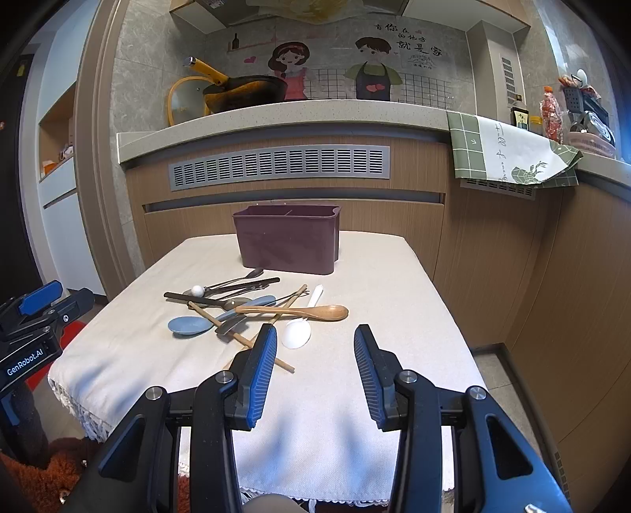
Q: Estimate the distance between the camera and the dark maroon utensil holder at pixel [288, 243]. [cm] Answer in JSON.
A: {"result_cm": 41.1}
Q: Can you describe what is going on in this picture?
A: A robot gripper reaches toward a cloth-covered table in a kitchen, where a pile of assorted utensils lies in front of a plastic container.
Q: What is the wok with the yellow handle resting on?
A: It is resting on the kitchen countertop.
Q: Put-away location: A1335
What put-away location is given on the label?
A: A1335
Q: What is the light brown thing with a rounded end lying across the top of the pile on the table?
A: It is a wooden spoon.
